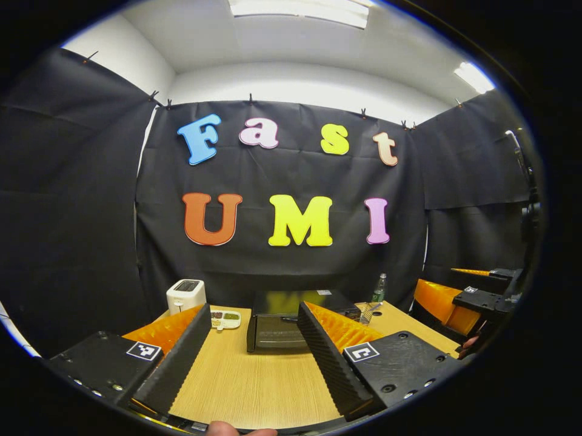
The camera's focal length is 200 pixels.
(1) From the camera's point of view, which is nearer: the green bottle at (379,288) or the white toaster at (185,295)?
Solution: the white toaster
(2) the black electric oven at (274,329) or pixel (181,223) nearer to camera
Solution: the black electric oven at (274,329)
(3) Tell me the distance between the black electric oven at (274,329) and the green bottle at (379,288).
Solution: about 53.8 centimetres
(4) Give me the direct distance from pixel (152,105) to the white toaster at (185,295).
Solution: about 121.7 centimetres
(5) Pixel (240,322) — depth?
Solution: about 62.6 centimetres
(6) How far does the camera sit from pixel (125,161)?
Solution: about 65.8 centimetres
